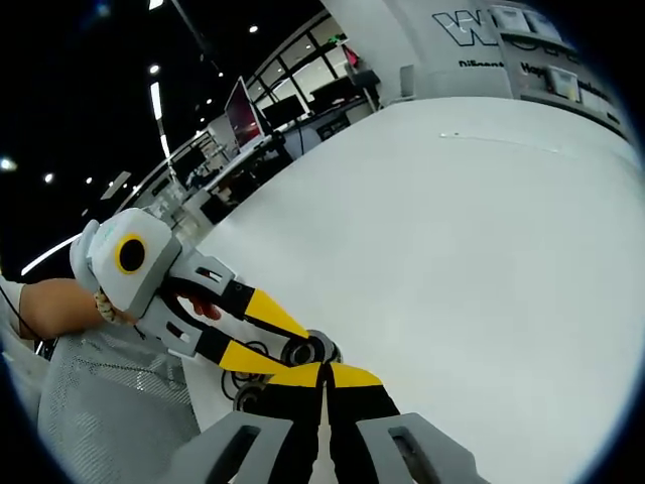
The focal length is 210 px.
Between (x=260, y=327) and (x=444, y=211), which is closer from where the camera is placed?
(x=260, y=327)

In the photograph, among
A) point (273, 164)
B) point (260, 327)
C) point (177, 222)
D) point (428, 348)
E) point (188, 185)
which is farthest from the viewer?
point (177, 222)

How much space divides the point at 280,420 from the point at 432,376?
97mm

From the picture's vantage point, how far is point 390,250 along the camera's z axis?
19.0cm

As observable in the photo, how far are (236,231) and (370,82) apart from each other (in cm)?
209.0

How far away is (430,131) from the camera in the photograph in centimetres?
35.7

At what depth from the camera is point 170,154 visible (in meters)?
3.222

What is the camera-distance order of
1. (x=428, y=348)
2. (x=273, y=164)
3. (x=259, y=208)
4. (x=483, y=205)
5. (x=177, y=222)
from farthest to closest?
(x=177, y=222), (x=273, y=164), (x=259, y=208), (x=483, y=205), (x=428, y=348)

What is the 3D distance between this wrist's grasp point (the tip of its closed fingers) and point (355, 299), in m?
0.056

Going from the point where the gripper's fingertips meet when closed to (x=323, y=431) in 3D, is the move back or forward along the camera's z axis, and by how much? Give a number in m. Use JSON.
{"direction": "back", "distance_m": 0.020}

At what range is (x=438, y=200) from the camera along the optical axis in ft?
0.676

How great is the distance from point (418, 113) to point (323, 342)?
697mm

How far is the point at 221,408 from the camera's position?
14.3 centimetres

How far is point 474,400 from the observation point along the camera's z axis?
7.9cm

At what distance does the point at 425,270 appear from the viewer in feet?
0.518

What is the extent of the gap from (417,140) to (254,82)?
4.186m

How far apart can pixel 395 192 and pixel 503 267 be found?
167mm

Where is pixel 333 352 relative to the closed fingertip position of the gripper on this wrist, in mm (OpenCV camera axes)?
(1, -1, 1)

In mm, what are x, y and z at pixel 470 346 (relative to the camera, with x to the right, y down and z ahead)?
(91, 56, 103)

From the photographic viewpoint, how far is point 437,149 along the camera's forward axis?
0.949 ft

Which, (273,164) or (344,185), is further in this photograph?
(273,164)

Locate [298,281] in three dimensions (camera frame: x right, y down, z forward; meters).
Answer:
(-0.027, 0.025, 0.217)

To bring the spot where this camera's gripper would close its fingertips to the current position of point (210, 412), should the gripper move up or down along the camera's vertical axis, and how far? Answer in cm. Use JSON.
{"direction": "down", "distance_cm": 8.9}

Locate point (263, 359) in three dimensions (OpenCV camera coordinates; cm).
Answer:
(-3.9, 6.5, 12.0)

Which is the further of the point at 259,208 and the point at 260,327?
the point at 259,208

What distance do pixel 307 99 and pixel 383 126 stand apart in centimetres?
307.7

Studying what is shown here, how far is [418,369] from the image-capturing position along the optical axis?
0.111 m
